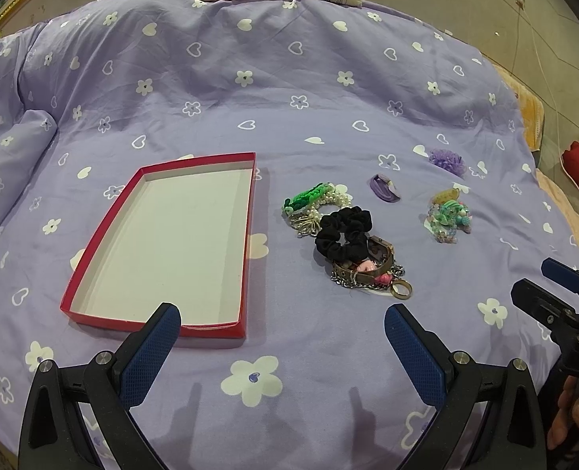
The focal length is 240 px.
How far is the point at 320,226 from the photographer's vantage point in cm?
28.7

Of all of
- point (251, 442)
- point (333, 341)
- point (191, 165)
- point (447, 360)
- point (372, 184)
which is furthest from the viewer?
point (191, 165)

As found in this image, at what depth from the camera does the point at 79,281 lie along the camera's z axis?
8.09 inches

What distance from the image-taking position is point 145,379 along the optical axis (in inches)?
2.59

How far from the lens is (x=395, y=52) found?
18.00 inches

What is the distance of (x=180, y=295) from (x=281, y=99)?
0.47 m

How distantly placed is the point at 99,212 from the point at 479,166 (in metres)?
0.86

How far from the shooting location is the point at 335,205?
324 millimetres

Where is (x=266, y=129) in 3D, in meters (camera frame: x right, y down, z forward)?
(-0.045, -0.209, 0.450)

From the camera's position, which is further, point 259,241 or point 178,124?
point 178,124

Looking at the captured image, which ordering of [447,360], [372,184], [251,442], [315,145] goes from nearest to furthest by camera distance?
[447,360] → [251,442] → [372,184] → [315,145]

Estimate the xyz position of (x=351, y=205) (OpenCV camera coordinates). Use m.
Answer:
(0.082, -0.040, 0.316)

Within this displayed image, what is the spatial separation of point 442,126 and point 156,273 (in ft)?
2.34

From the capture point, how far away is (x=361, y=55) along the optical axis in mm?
465

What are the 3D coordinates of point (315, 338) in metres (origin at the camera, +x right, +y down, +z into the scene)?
(0.022, 0.084, 0.185)

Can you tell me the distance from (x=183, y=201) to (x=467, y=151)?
69.2cm

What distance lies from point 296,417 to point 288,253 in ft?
0.55

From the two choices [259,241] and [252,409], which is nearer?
[252,409]

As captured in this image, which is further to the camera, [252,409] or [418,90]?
[418,90]

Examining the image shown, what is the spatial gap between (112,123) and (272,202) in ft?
1.56

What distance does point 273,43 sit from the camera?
45.6cm

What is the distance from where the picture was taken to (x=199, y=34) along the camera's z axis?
39.1cm

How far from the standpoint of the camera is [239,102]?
488mm
